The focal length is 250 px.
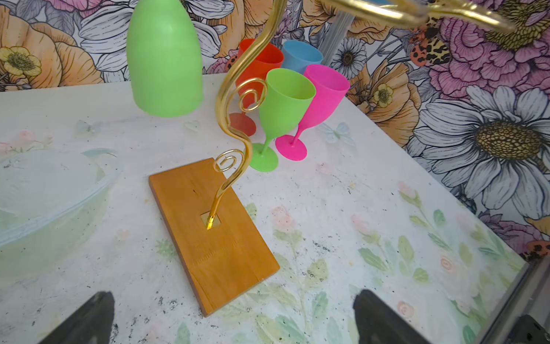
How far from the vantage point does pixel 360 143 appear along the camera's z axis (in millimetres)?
680

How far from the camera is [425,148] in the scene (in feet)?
2.517

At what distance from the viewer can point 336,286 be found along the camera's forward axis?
0.408 m

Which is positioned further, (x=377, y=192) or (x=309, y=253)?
(x=377, y=192)

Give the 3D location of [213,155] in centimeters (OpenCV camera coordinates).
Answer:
(-12.4, -3.1, 47.8)

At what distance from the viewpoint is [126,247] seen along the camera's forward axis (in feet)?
1.045

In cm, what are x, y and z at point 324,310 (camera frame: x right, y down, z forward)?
(6.6, 18.5, 37.7)

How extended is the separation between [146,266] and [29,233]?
15.8 cm

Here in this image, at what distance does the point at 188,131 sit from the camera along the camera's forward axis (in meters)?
0.493

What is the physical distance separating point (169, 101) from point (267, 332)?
294 millimetres

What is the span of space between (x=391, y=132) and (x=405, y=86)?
0.425 feet

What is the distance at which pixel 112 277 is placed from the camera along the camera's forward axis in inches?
11.52

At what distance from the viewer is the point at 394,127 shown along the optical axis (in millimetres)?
815

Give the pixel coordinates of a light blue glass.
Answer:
(301, 57)

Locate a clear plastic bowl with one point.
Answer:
[4,205]

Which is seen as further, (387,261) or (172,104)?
(387,261)

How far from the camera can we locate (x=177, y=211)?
0.357m

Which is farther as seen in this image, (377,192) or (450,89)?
(450,89)

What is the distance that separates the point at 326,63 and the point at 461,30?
1.216ft
